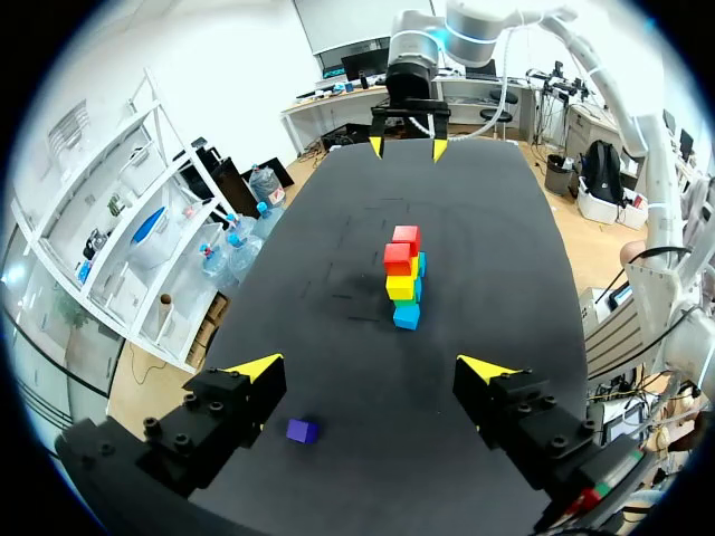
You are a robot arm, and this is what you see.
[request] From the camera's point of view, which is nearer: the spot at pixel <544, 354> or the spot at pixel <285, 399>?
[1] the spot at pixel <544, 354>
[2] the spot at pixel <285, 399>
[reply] 1
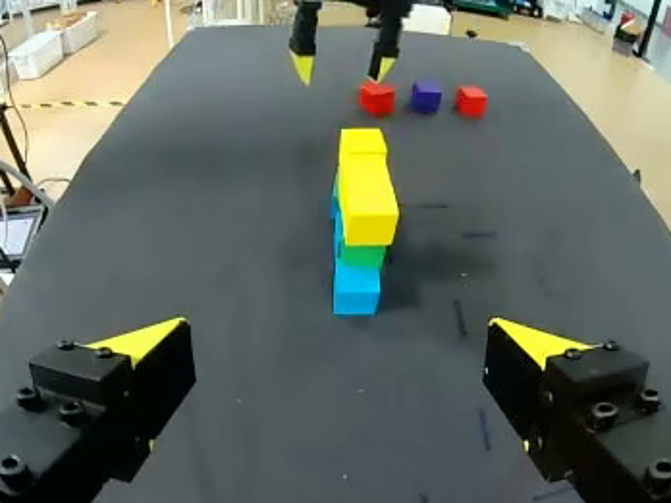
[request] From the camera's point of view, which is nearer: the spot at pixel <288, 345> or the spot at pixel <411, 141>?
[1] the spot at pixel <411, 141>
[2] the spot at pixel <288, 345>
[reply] 2
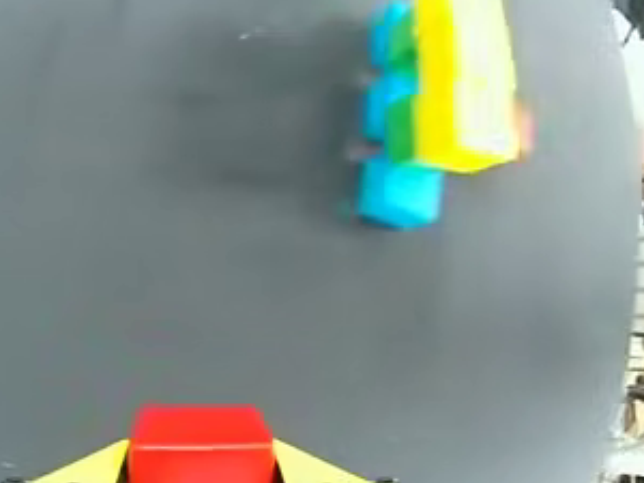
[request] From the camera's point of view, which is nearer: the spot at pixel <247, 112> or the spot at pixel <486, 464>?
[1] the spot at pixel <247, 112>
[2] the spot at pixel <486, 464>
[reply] 1
